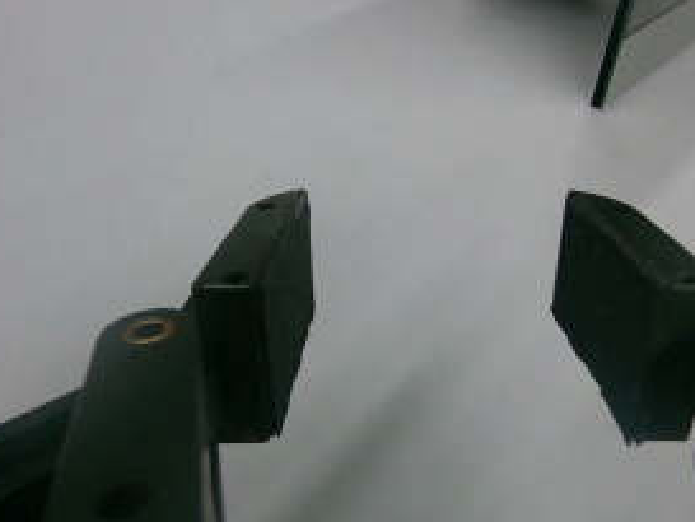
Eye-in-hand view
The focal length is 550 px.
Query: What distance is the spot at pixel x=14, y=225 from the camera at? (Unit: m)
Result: 0.163 meters.
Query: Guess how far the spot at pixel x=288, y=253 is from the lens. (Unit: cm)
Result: 9.3 centimeters.
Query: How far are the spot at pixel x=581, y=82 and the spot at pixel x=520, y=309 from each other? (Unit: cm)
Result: 12.0 centimeters.
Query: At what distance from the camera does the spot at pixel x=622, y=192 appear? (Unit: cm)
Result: 19.3 centimeters.
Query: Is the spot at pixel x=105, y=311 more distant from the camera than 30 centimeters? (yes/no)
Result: No.
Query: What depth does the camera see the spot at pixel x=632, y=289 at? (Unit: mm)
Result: 78 millimeters.
